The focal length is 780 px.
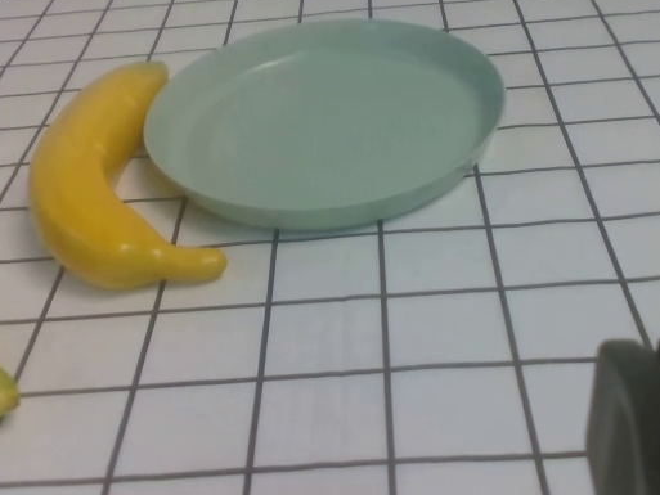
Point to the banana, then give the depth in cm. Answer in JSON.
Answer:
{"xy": [84, 201], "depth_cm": 35.2}

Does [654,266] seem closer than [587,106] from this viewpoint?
Yes

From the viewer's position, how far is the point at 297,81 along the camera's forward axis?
472mm

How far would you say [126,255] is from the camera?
334 millimetres

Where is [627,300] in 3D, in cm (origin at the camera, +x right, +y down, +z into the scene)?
(11.9, 2.1, 30.9)

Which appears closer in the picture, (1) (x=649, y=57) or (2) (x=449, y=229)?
(2) (x=449, y=229)

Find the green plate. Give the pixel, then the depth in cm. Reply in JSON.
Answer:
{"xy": [323, 111], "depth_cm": 44.3}

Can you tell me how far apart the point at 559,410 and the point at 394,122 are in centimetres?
20.4

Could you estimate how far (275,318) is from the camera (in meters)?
0.327

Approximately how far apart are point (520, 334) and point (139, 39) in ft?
1.272

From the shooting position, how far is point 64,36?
1.929 feet

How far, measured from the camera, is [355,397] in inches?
11.33

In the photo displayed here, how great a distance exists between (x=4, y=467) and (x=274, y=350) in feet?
0.344

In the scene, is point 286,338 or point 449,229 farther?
point 449,229

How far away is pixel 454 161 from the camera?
390 millimetres

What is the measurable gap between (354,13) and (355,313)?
0.314 m

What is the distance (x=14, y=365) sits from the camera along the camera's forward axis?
12.74 inches

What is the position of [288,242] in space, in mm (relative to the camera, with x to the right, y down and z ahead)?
(-19, -2, 365)

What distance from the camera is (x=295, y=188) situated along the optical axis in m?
0.390
